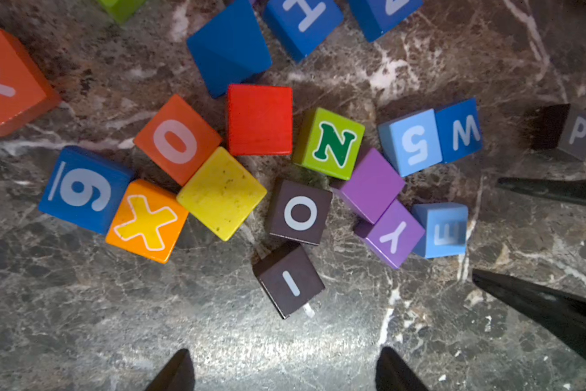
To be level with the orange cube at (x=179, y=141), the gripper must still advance 7.4 centimetres.
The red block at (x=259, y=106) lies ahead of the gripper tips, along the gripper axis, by 7.4 centimetres.
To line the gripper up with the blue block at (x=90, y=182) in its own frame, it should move 8.6 centimetres to the left and 3.2 centimetres up.
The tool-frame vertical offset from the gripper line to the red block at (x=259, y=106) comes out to 6.0 centimetres up.
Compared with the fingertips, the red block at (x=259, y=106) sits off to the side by 1.1 centimetres to the left.
